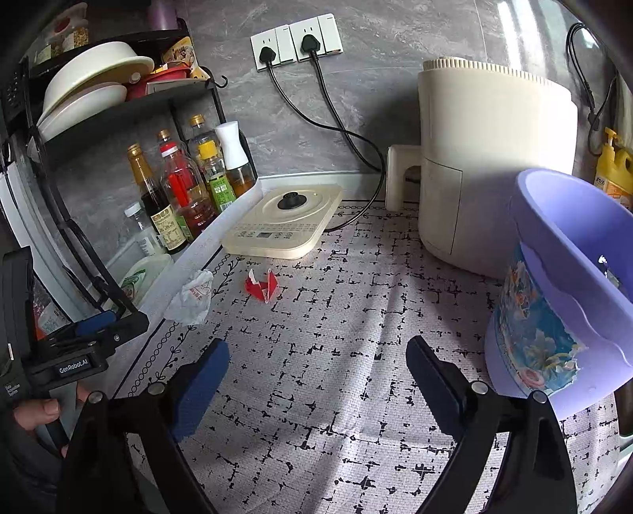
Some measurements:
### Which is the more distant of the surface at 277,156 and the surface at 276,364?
The surface at 277,156

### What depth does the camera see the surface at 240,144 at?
45.1 centimeters

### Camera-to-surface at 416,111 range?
34.0 centimeters

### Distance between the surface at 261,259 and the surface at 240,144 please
27.2 centimeters

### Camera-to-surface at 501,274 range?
24.1 centimeters

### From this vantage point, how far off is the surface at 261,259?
38.1 centimeters

